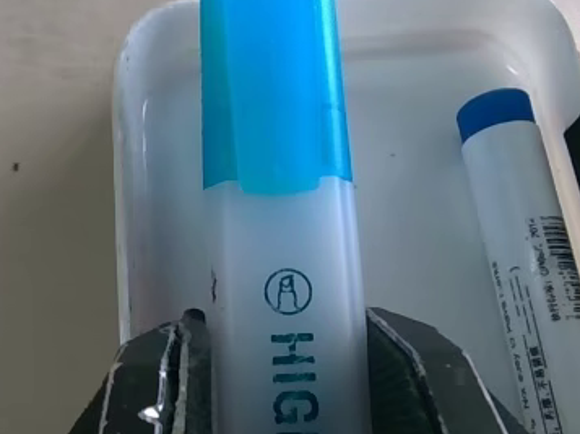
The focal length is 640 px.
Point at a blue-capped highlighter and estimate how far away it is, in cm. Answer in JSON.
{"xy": [268, 124], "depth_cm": 9.3}
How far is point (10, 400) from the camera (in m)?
0.117
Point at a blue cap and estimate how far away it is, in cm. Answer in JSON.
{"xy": [496, 112], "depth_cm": 11.9}
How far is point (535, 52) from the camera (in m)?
0.132
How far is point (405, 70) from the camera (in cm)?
13.5
